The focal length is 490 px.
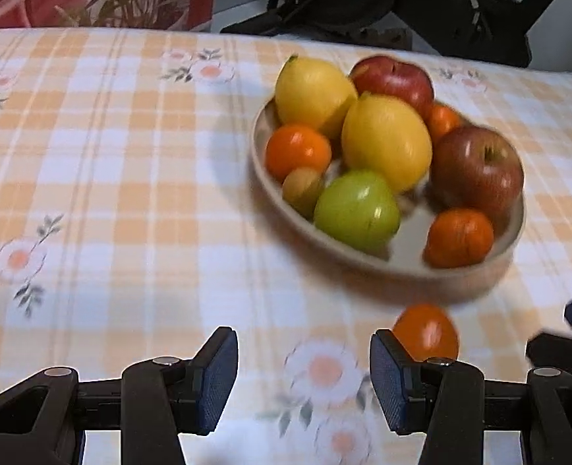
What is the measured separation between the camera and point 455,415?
0.08 meters

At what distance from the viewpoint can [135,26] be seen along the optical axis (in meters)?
0.82

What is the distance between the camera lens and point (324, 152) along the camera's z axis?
307 mm

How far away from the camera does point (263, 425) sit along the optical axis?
0.713 ft

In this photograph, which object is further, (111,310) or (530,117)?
(530,117)

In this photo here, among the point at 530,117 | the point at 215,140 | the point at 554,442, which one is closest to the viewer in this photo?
the point at 554,442

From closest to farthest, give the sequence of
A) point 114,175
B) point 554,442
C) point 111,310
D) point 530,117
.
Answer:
1. point 554,442
2. point 111,310
3. point 114,175
4. point 530,117

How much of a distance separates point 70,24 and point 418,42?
1098 millimetres

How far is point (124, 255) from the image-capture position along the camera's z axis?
0.26 m

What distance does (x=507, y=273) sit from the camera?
30.7 cm

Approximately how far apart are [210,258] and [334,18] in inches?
50.62

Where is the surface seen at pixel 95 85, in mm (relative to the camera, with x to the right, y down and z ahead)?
(-152, -116, 361)

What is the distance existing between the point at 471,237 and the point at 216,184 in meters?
0.16

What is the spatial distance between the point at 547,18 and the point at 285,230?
1352 mm

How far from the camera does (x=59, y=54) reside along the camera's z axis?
0.38 metres

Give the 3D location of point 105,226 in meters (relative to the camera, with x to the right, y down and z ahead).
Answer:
(-0.105, -0.003, 0.275)

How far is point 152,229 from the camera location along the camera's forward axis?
0.920 feet

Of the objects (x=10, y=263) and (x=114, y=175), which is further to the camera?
(x=114, y=175)

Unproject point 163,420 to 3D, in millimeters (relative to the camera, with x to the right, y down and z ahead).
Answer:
(-22, 33, 81)

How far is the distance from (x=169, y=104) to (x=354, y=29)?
1172mm

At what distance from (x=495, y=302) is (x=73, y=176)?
0.918 feet

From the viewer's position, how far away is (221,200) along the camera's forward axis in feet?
1.00
